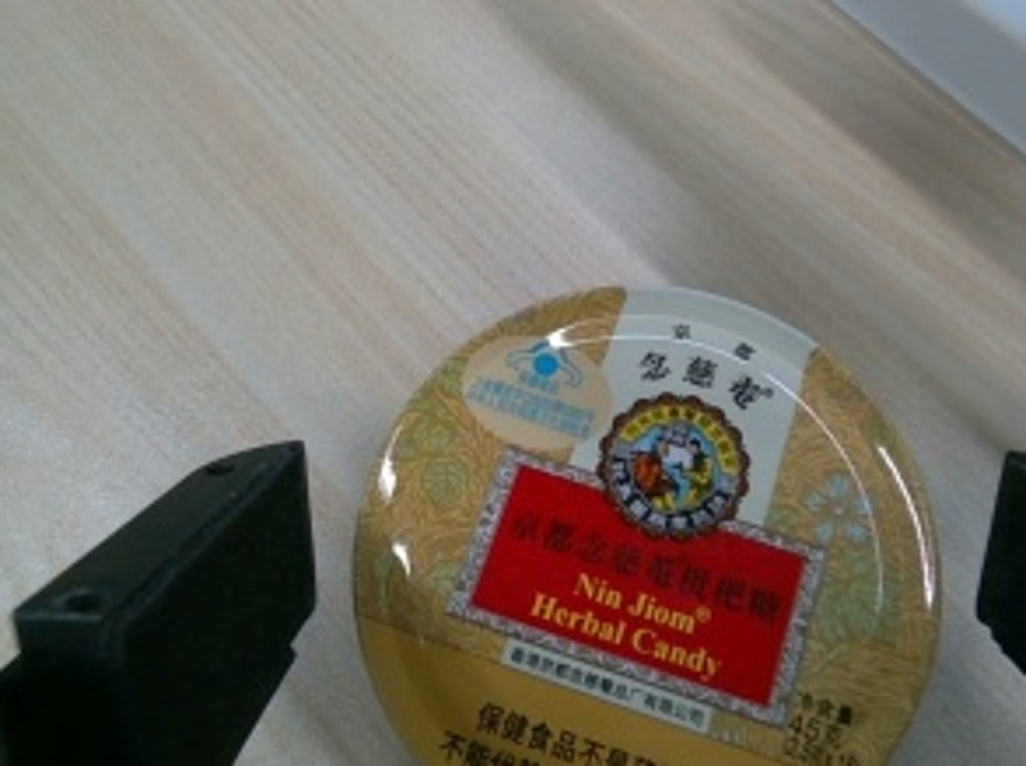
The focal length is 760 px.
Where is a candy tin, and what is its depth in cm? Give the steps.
Position in the image: (646, 554)
Opposite edges: (355, 563), (936, 563)
Size in the image = 936 - 355 = 581 px
Real size ~ 6.8 cm
Depth = focal length * real size / size in the image = 760 * 6.8 / 581 = 8.9 cm
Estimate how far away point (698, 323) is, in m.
0.097
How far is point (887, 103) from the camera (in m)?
0.133
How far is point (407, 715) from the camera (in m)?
0.085
